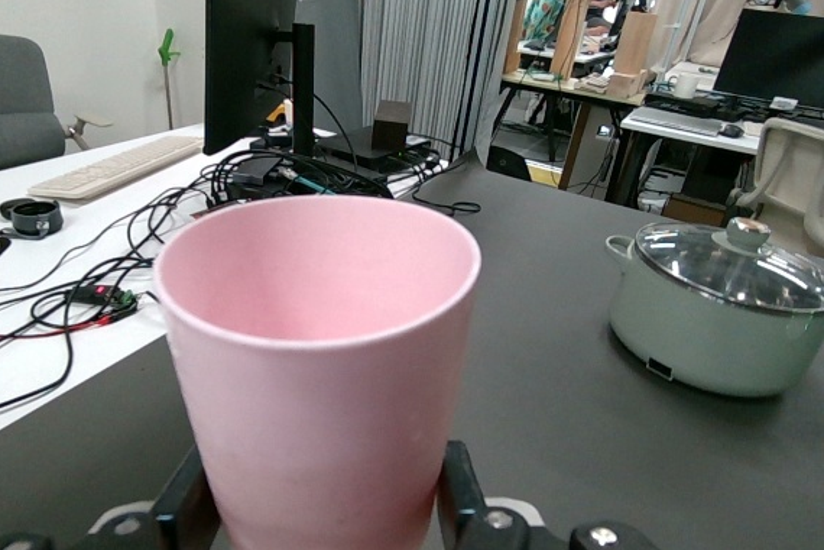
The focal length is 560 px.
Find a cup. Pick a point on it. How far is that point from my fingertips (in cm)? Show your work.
Where the fingertips would meet: pixel (331, 493), depth ≈ 16.4 cm
Cup: pixel (320, 377), depth ≈ 9.3 cm
Forward = object depth - fingertip depth = 9.3 - 16.4 = -7.1 cm
Right of the fingertips ≈ 0.3 cm
Down from the fingertips ≈ -4.6 cm
Distance = √(forward² + right² + down²) = √((-7.1)² + 0.3² + (-4.6)²) = 8.5 cm
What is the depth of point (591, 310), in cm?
84.5
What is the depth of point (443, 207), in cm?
114.7
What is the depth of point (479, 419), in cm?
62.2
